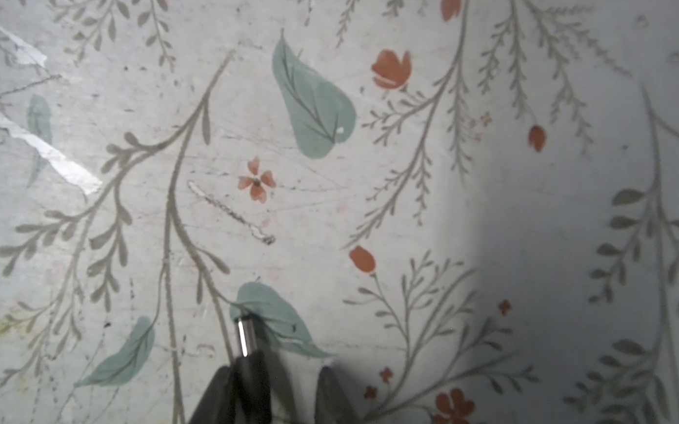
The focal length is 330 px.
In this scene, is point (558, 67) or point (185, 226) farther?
point (558, 67)

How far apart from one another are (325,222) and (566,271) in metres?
0.074

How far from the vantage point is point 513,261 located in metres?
0.111

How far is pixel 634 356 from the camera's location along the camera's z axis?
0.395ft

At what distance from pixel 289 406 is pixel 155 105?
92 millimetres

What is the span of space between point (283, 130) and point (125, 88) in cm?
4.7

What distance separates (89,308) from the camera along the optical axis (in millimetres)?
84

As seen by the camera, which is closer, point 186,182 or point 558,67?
point 186,182

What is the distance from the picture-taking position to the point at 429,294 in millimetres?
106

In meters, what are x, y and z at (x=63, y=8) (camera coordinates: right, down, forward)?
(-0.078, -0.054, 0.078)

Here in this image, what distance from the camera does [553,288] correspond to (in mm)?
114

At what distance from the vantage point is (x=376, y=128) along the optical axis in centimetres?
9.9

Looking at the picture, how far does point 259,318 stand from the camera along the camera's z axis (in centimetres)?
9.5

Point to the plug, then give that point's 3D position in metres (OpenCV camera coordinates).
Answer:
(246, 338), at (-0.028, 0.034, 0.093)

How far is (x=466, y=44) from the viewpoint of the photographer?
10.3 centimetres

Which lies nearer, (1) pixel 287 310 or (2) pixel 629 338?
(1) pixel 287 310

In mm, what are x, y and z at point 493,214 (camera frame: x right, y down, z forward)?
(44, 0, 108)

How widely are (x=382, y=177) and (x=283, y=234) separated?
0.033 meters
